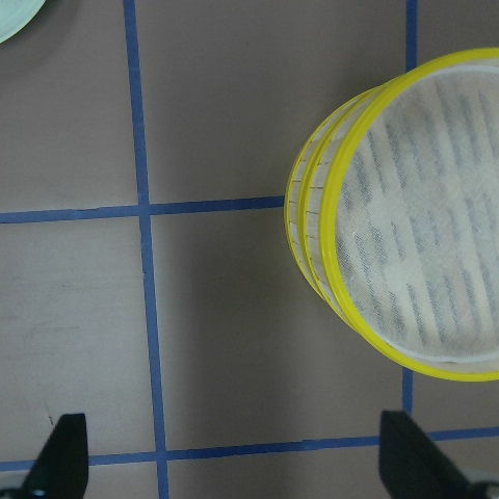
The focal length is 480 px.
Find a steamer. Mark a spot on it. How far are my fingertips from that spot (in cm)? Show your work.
Where the fingertips would meet: at (230, 423), depth ≈ 16.0 cm
Steamer: at (424, 208), depth ≈ 35.1 cm
Forward = object depth - fingertip depth = 35.1 - 16.0 = 19.1 cm
Right of the fingertips ≈ 15.6 cm
Down from the fingertips ≈ -8.8 cm
Distance = √(forward² + right² + down²) = √(19.1² + 15.6² + (-8.8)²) = 26.2 cm
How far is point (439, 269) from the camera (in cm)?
35.7
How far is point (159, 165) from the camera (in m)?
0.429
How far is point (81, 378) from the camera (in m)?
0.456
